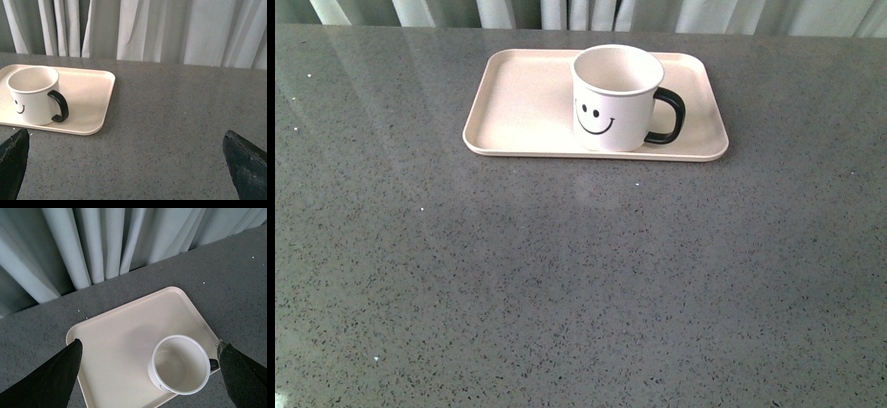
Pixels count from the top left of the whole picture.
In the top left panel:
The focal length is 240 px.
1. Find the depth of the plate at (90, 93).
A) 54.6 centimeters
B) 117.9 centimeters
A) 54.6 centimeters
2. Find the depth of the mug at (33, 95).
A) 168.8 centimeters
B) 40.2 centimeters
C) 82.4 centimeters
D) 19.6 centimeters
B) 40.2 centimeters
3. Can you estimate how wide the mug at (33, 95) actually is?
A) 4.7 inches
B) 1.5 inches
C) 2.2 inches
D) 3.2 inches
D) 3.2 inches
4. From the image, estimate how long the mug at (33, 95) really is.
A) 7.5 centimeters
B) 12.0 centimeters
B) 12.0 centimeters
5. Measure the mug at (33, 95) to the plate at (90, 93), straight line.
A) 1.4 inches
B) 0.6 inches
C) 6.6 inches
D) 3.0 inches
C) 6.6 inches
